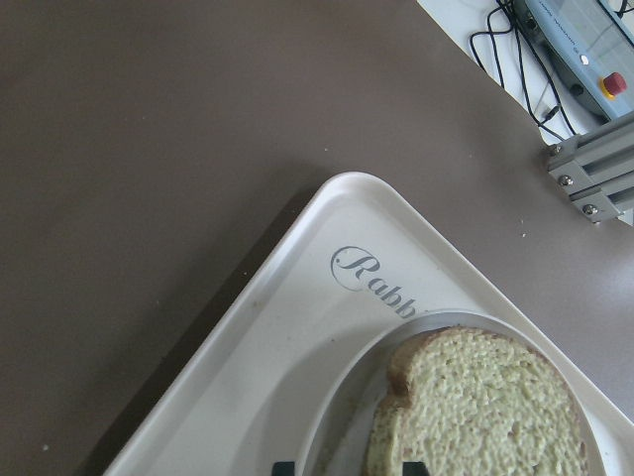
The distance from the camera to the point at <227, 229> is 219 mm.
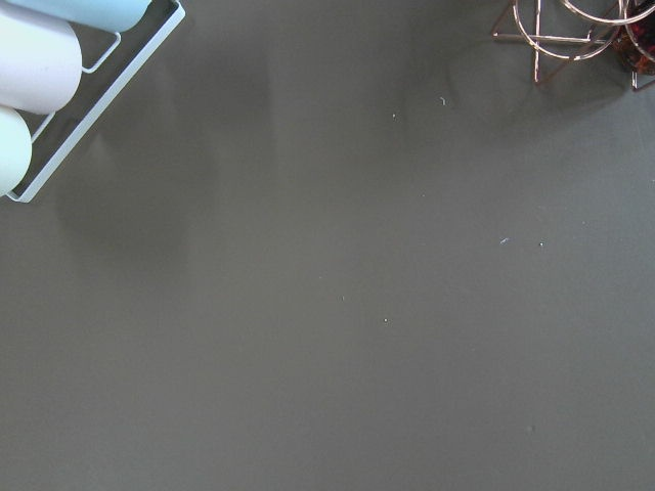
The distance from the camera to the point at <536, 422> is 417 mm.
